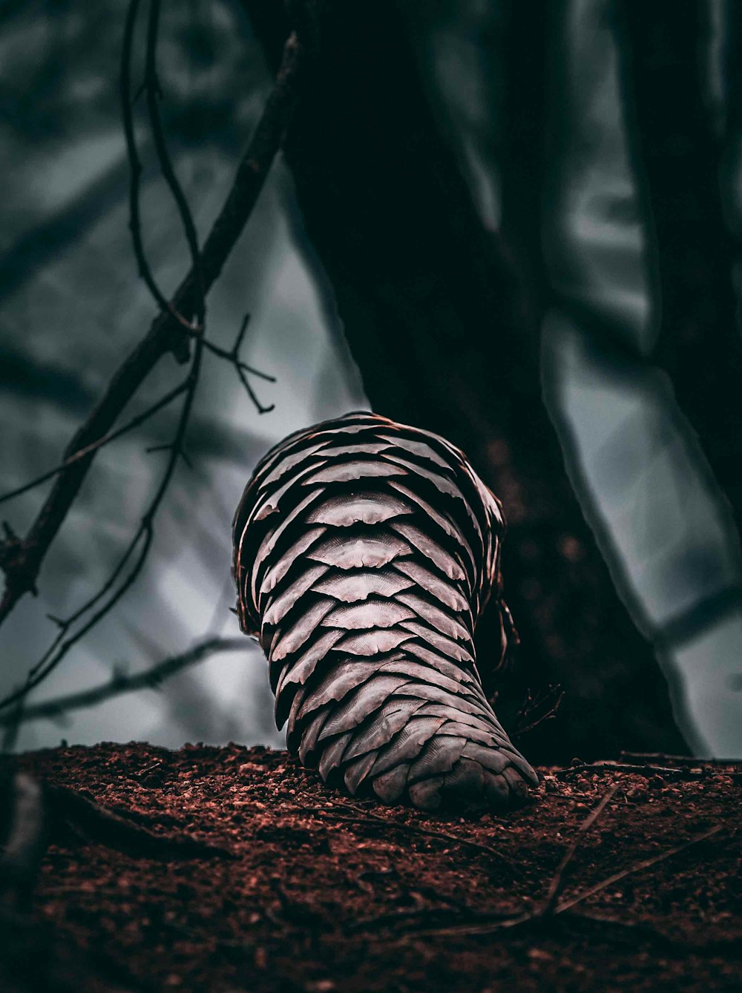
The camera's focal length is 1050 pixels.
The 3D distance between the dry stick on ground at (568, 901) and point (338, 731) comes to 14 in.
Along the camera's viewing axis, point (343, 699) is 46 in out.
In camera coordinates, the dry stick on ground at (568, 901) has a depth of 35 in.
Point (338, 731) is at a depth of 46 in.
